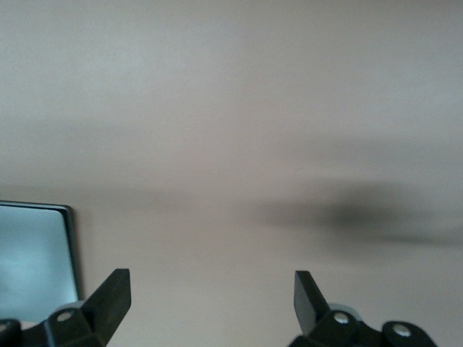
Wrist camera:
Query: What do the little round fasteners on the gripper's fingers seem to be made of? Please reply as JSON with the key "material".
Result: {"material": "metal"}
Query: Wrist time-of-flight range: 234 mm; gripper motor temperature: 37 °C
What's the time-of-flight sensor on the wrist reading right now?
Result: 234 mm
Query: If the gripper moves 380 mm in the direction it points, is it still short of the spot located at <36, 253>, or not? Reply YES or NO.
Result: NO
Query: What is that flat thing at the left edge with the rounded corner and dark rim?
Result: It's a flat, pale blue-grey panel with a dark border, only partly in view, so I can't be sure exactly what it is.
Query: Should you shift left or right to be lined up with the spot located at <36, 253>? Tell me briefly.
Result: Should be left.
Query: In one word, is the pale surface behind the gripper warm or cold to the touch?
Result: Unknown
